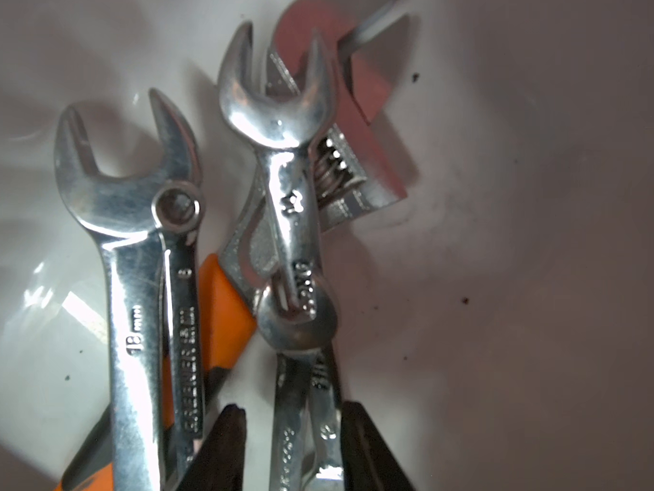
> How far off is the broad silver open-end spanner seen at (133, 305) from whoever took this picture?
Roughly 3.3 inches
> If I'm looking through this camera, how far away is the smaller silver spanner seen at (325, 461)?
Roughly 4.4 inches
> How far are the broad silver open-end spanner seen at (133, 305) and the orange-handled adjustable spanner seen at (363, 119) from each other?
Roughly 3.1 inches
> Is pixel (610, 175) farther from the camera than the orange-handled adjustable spanner seen at (363, 119), or is it the other way around?
Pixel (610, 175)
> How far is pixel (571, 276) beyond pixel (9, 305) as seen from the camera?
Roughly 1.6 inches
> Depth reading at the slim silver steel wrench seen at (291, 436)?
Roughly 4.2 inches
> Who is nearer to the camera, pixel (414, 336) or pixel (141, 335)?
Pixel (141, 335)
